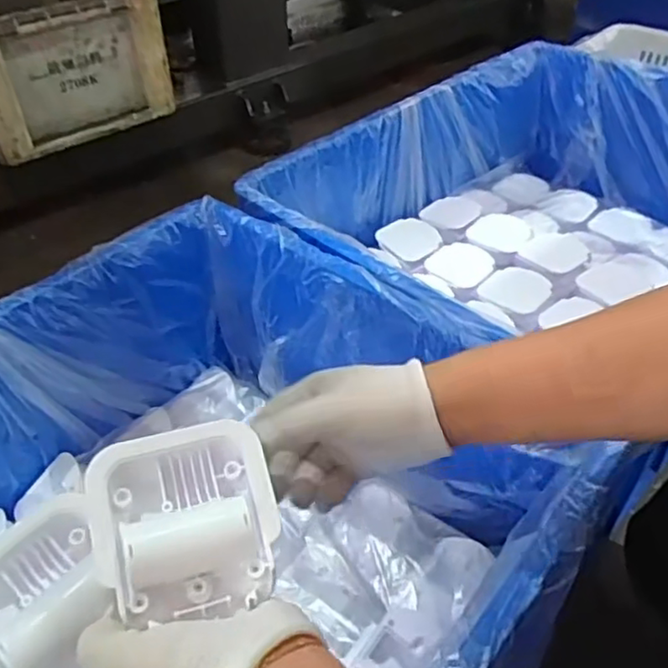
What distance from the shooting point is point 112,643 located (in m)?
0.291

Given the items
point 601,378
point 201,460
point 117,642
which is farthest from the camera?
point 601,378

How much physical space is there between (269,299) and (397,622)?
349mm

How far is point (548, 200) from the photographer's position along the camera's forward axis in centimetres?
114.6

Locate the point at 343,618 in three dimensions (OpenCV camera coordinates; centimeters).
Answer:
(0.9, 27.1, 63.4)

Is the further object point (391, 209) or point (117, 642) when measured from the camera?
point (391, 209)

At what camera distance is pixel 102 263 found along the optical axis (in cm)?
67.5

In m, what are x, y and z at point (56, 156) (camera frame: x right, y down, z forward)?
(-0.518, -0.331, 1.160)

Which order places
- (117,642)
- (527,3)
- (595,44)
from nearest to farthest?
(117,642) < (595,44) < (527,3)

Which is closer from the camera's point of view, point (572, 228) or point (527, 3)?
point (572, 228)

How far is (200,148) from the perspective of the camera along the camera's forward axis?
1.440 meters

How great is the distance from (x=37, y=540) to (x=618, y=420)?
1.100 feet

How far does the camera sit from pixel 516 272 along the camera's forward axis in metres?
0.949

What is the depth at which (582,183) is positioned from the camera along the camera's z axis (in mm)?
1171

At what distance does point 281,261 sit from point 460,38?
61.39 inches

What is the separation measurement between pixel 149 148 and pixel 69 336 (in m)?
0.796

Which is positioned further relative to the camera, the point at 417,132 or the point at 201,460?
the point at 417,132

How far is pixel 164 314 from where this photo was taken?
2.497 feet

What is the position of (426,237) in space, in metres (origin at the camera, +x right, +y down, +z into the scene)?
(0.145, -0.151, 1.008)

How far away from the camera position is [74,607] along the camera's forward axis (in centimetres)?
31.5

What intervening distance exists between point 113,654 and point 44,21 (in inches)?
41.56

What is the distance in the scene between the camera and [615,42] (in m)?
1.307

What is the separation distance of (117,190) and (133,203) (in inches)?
2.08
